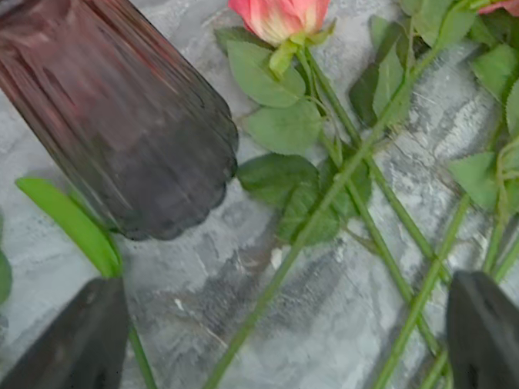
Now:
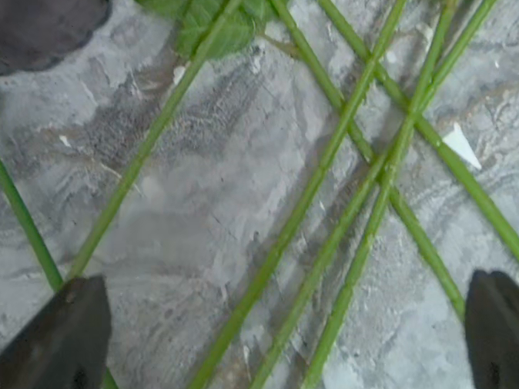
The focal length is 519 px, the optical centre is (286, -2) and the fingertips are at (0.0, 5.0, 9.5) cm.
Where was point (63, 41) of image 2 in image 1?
[189, 217]
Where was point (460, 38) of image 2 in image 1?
[510, 250]
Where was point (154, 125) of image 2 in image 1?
[257, 300]
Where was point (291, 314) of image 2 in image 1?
out of view
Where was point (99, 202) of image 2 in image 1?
[204, 365]
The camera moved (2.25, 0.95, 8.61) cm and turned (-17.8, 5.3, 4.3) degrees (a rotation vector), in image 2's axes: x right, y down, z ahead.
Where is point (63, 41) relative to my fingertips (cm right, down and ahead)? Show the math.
Match in image 1: (189, 217)
Lens distortion: small
Without the rotation = (189, 217) rotated by (17.8, -5.3, -4.3) degrees = (158, 54)
Parallax in x = 158 - 63 = 95 px
Pixels from centre = 158 - 286 = -128 px
Depth = (focal length · move right - pixels from centre · move ahead) / parallax = (519 · 2.25 - (-128) · 8.61) / 95 = (1167.75 - (-1102.08)) / 95 = 2269.83 / 95 = 23.9 cm
Right of the camera = (x - centre x) · depth / focal length = (63 - 286) · 23.9 / 519 = -10.3 cm
Down from the camera = (y - centre y) · depth / focal length = (41 - (-2)) · 23.9 / 519 = 2.0 cm
From the fingertips = (right, down, depth) - fingertips = (-10.3, 2.0, 23.9) - (0.0, 5.0, 9.5) = (-10.3, -3.0, 14.4) cm
Between the fingers? no
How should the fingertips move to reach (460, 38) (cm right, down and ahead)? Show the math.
Match in image 1: (510, 250)
Lens distortion: small, but non-square pixels can throw off triangulation
Estimated depth ≈ 22.5 cm
Right of the camera = (x - centre x) · depth / focal length = (460 - 286) · 22.5 / 519 = 7.5 cm
Down from the camera = (y - centre y) · depth / focal length = (38 - (-2)) · 22.5 / 519 = 1.7 cm
From the fingertips = (right, down, depth) - fingertips = (7.5, 1.7, 22.5) - (0.0, 5.0, 9.5) = (7.5, -3.3, 13.0) cm
Between the fingers? no
